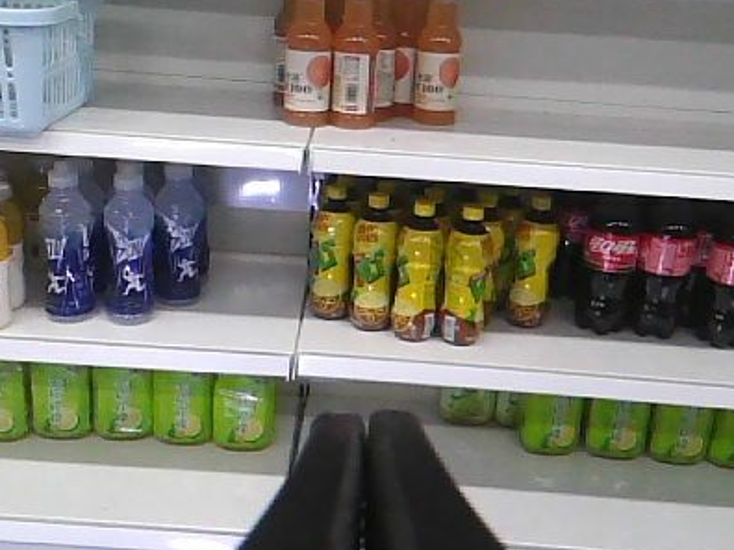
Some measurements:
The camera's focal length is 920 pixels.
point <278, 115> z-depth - 118 cm.
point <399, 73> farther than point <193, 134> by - 28 cm.
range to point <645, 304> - 121 cm.
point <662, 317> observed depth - 122 cm.
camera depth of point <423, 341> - 119 cm.
